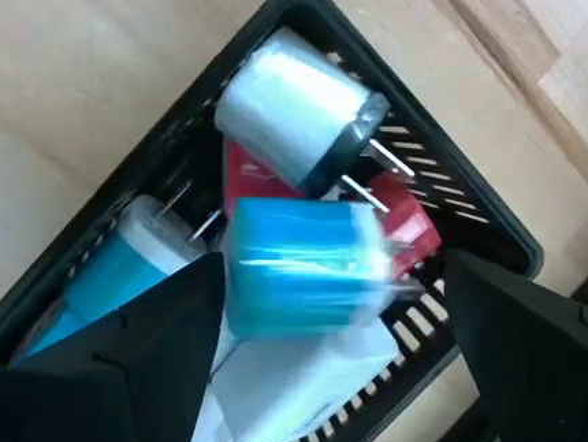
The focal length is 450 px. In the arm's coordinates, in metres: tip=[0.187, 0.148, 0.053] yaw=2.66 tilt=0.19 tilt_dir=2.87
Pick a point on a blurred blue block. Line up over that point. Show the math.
Blurred blue block: at (302, 264)
Spot straight below the gripper: (346, 275)
Gap right in the picture ≈ -0.012 m
Gap up in the picture ≈ 0.005 m
Picture right, in the arm's axes = (cos(yaw), sin(yaw)) = (cos(2.66), sin(2.66)) = (-0.886, 0.463)
Picture up, in the arm's axes = (-sin(yaw), cos(yaw)) = (-0.463, -0.886)
Move = gap right × picture right + gap up × picture up = -0.012 × (-0.886, 0.463) + 0.005 × (-0.463, -0.886) = (0.008, -0.010) m
Goal = tip + move = (0.187, 0.148) + (0.008, -0.010) = (0.195, 0.138) m
Length of the move = √(0.008² + (-0.010)²) = 0.013 m
Lined up before the move (within 0.02 m)? 0.013 < 0.02, so yes
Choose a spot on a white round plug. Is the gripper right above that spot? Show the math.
White round plug: at (294, 107)
Spot straight below the gripper: (346, 275)
Gap right in the picture ≈ -0.012 m
Gap up in the picture ≈ 0.040 m
Picture right, in the arm's axes = (cos(yaw), sin(yaw)) = (cos(2.66), sin(2.66)) = (-0.886, 0.463)
Picture up, in the arm's axes = (-sin(yaw), cos(yaw)) = (-0.463, -0.886)
Move = gap right × picture right + gap up × picture up = -0.012 × (-0.886, 0.463) + 0.040 × (-0.463, -0.886) = (-0.008, -0.041) m
Goal = tip + move = (0.187, 0.148) + (-0.008, -0.041) = (0.179, 0.107) m
Length of the move = √((-0.008)² + (-0.041)²) = 0.042 m
Lined up (within 0.02 m)? 0.042 ≥ 0.02, so no
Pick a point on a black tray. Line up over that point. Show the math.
Black tray: at (490, 237)
Spot straight below the gripper: (346, 275)
Gap right in the picture ≈ 0.054 m
Gap up in the picture ≈ -0.004 m
Picture right, in the arm's axes = (cos(yaw), sin(yaw)) = (cos(2.66), sin(2.66)) = (-0.886, 0.463)
Picture up, in the arm's axes = (-sin(yaw), cos(yaw)) = (-0.463, -0.886)
Move = gap right × picture right + gap up × picture up = 0.054 × (-0.886, 0.463) + (-0.004) × (-0.463, -0.886) = (-0.046, 0.029) m
Goal = tip + move = (0.187, 0.148) + (-0.046, 0.029) = (0.141, 0.177) m
Length of the move = √((-0.046)² + 0.029²) = 0.054 m
Lined up before the move (within 0.02 m)? 0.054 ≥ 0.02, so no
